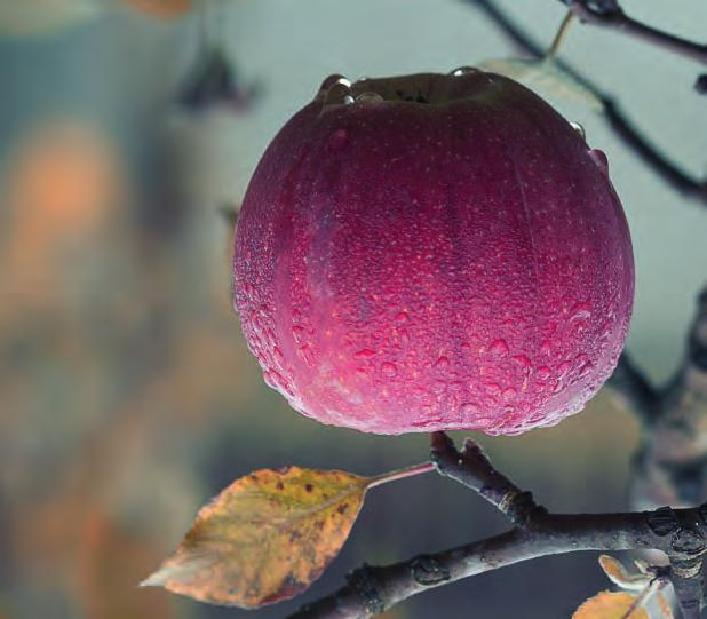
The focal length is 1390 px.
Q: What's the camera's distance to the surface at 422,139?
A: 25.5 centimetres.
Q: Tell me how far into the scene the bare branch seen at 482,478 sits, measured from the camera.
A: 28.5 centimetres.
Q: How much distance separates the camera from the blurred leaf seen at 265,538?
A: 29.5 centimetres.
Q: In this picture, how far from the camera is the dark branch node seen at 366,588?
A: 27.9 centimetres.
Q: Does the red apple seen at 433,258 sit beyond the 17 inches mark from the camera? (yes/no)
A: No.
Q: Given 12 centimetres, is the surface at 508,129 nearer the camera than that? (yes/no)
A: No.
